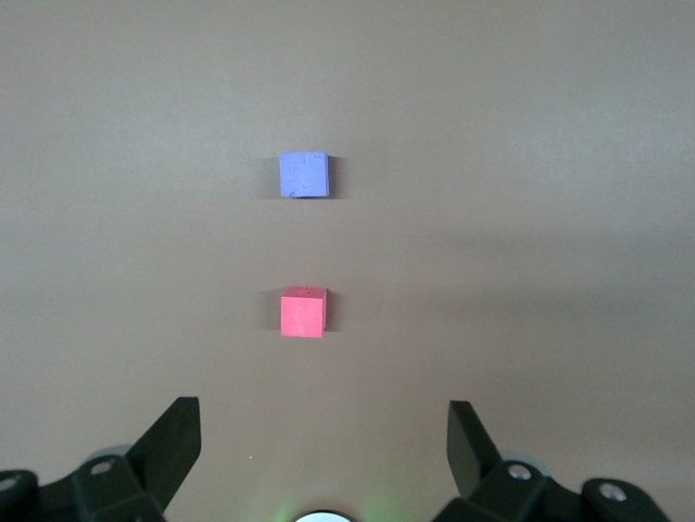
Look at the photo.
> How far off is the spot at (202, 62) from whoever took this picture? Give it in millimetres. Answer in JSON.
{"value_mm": 599}
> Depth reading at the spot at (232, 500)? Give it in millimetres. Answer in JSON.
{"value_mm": 731}
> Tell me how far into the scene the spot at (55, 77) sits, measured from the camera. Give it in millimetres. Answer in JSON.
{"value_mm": 608}
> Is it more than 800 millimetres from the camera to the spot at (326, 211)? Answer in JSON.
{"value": false}
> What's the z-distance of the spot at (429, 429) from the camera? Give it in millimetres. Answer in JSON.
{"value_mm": 693}
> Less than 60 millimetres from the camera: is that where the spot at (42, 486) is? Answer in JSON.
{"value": false}
